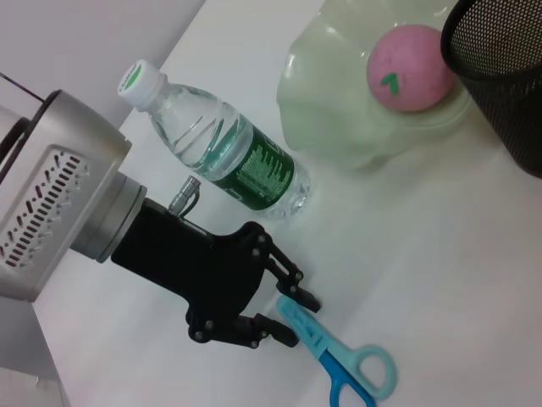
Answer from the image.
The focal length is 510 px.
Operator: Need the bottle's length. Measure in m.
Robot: 0.178 m
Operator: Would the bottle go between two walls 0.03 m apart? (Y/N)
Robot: N
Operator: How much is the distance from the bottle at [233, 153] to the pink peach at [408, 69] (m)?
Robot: 0.143 m
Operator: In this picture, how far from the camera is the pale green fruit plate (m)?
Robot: 0.442 m
